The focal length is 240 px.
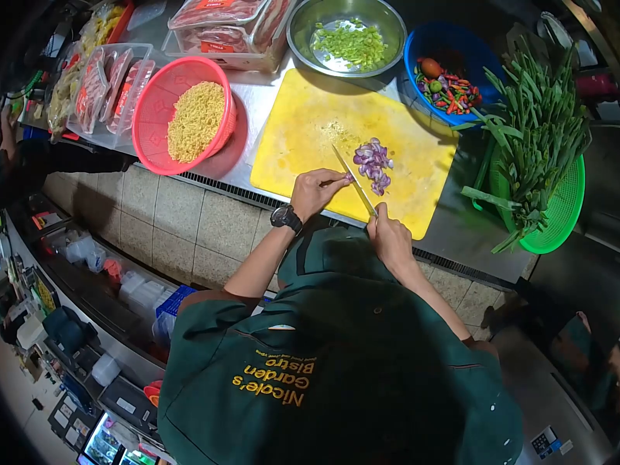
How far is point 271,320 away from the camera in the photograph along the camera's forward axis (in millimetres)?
268

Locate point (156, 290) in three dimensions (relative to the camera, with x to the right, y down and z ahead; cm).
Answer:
(-102.6, 37.9, 130.5)

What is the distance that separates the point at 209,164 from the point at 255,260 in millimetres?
301

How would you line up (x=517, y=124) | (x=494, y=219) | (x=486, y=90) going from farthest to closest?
(x=494, y=219)
(x=486, y=90)
(x=517, y=124)

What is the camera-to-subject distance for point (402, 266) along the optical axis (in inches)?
16.76

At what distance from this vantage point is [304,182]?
464 mm

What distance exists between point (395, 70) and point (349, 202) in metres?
0.35

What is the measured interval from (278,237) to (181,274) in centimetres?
141.8

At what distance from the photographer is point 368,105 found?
473mm

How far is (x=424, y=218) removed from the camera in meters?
0.53

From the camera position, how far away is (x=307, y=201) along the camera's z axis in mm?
479

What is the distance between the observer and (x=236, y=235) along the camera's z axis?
1435 millimetres

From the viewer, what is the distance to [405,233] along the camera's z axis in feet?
1.49

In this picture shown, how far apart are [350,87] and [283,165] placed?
237mm

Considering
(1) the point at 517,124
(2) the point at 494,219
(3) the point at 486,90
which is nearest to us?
(1) the point at 517,124

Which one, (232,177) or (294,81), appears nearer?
(294,81)

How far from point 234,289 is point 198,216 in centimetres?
121.9

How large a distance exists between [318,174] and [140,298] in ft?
4.56

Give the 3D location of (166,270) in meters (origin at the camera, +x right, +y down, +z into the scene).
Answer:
(-1.090, 0.279, 1.544)

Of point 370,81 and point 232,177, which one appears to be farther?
point 232,177

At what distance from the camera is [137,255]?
5.015 ft

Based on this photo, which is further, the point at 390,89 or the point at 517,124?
the point at 390,89

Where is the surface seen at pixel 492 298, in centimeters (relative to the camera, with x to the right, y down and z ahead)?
(144.1, 53.7, 142.8)
